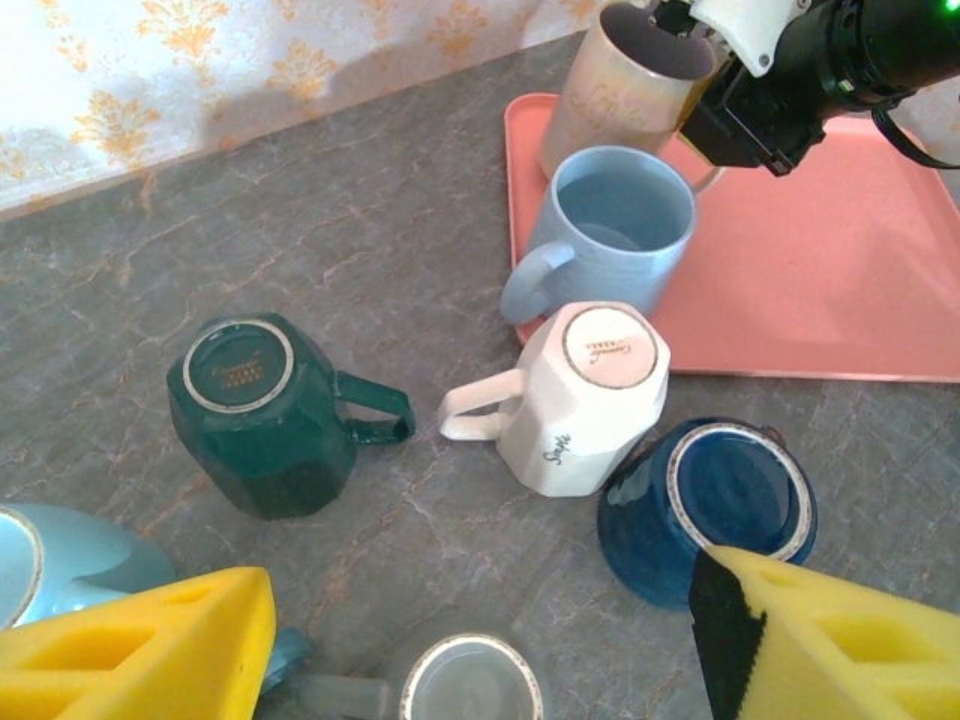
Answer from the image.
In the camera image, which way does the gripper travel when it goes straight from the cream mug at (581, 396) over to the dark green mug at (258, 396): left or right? left
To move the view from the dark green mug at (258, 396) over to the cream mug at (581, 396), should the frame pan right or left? right
